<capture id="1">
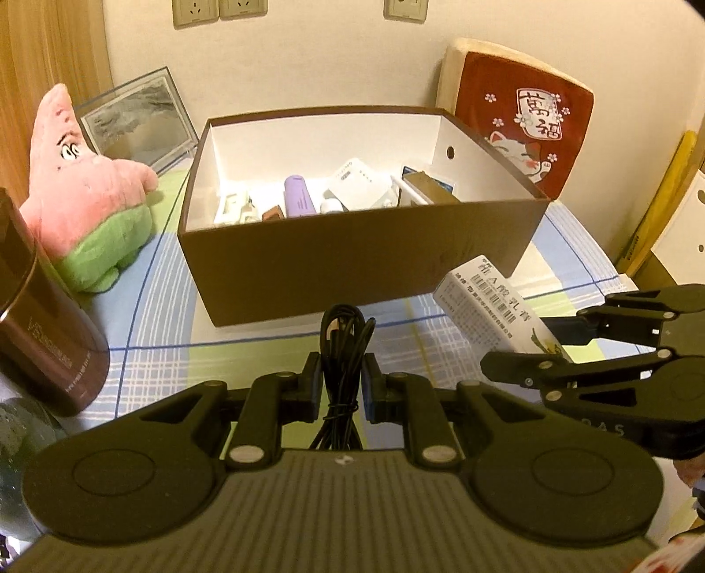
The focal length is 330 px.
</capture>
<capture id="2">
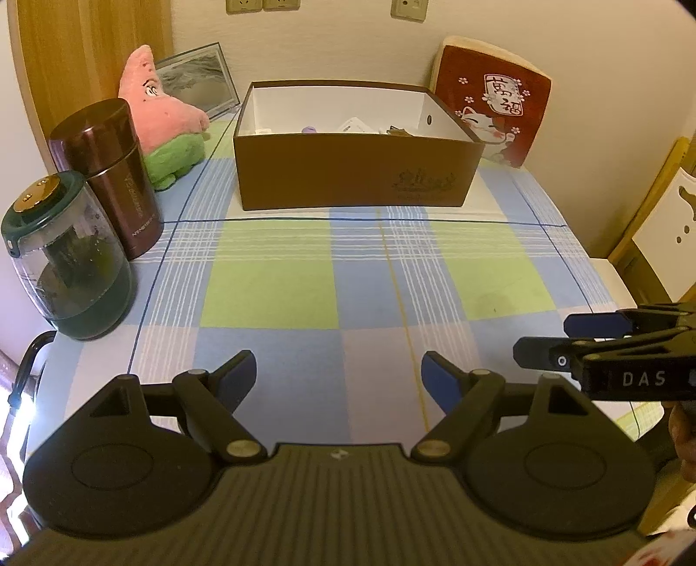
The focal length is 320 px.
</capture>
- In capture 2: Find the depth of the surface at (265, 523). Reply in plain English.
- The distance from the camera to the surface at (265, 523) is 0.040 meters.
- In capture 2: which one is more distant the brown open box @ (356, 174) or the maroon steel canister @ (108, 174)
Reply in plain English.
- As for the brown open box @ (356, 174) and the maroon steel canister @ (108, 174), the farther away is the brown open box.
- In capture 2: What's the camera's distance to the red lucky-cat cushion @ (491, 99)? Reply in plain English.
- Along the camera's viewing axis, the red lucky-cat cushion @ (491, 99) is 0.522 meters out.
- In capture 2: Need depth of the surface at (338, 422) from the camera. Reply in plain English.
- Seen from the camera, the surface at (338, 422) lies at a depth of 0.269 meters.
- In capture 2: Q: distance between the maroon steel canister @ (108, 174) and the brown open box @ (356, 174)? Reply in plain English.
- Measured in 3D, the distance from the maroon steel canister @ (108, 174) to the brown open box @ (356, 174) is 0.314 meters.
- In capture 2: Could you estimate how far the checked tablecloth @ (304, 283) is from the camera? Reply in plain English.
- The scene depth at the checked tablecloth @ (304, 283) is 0.371 meters.
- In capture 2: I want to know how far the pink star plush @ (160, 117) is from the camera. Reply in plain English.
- Relative to the camera, the pink star plush @ (160, 117) sits at a depth of 0.389 meters.
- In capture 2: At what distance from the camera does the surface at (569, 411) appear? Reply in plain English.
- The depth of the surface at (569, 411) is 0.067 meters.
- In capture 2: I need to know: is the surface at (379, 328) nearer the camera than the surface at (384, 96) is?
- Yes.
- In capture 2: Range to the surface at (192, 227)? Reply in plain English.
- The z-distance from the camera to the surface at (192, 227) is 0.418 meters.
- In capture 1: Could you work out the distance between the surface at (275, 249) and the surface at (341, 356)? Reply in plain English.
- The straight-line distance between the surface at (275, 249) and the surface at (341, 356) is 0.124 meters.
